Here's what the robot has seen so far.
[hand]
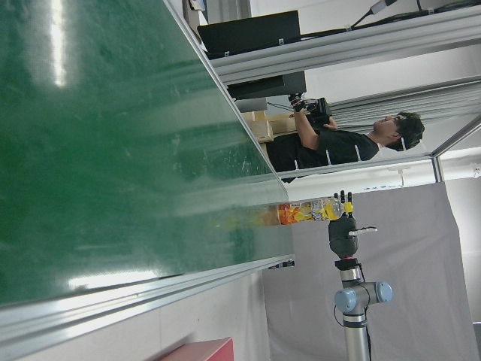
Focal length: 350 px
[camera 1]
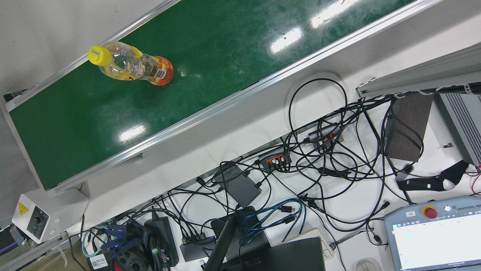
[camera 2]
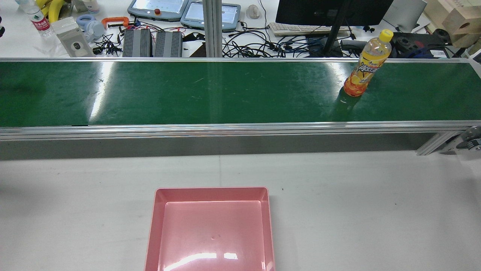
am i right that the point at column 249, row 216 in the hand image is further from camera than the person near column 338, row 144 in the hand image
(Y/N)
N
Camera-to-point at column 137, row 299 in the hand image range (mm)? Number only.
208
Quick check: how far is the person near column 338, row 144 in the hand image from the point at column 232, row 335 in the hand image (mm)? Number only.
1197
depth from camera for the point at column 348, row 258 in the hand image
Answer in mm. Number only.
1334
